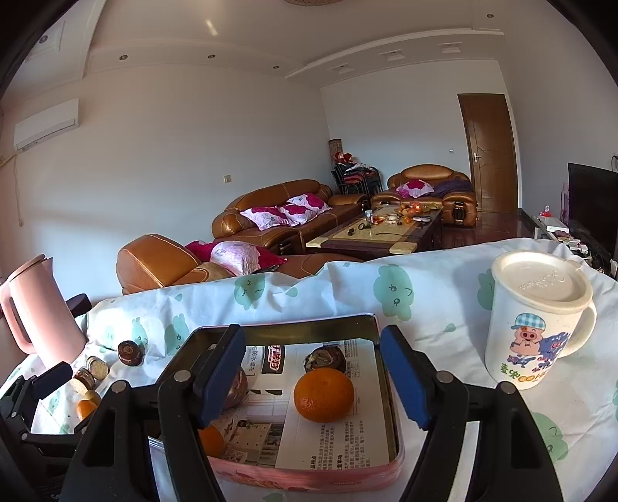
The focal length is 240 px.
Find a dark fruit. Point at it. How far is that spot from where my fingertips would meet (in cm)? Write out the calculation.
Where the fingertips would meet: at (313, 331), depth ≈ 12.9 cm
Dark fruit: at (325, 359), depth ≈ 20.0 cm
Forward = object depth − fingertip depth = 20.0 − 12.9 = 7.1 cm
Right of the fingertips ≈ 1.1 cm
Down from the fingertips ≈ 4.7 cm
Straight-line distance = √(forward² + right² + down²) = √(7.1² + 1.1² + 4.7²) = 8.6 cm
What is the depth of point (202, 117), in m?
2.227
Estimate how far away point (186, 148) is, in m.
2.161
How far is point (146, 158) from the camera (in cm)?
180.6
